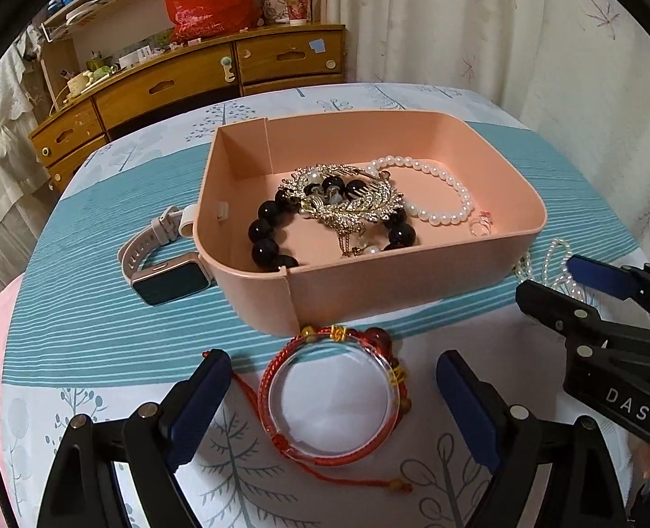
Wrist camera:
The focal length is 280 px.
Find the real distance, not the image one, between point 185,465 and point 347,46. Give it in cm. 100.5 cm.
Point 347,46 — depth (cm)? 69.1 cm.
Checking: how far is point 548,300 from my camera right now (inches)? 4.0 in.
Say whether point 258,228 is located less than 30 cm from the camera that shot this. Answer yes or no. Yes.
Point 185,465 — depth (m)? 0.085 m.
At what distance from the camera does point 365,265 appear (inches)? 3.6 in.
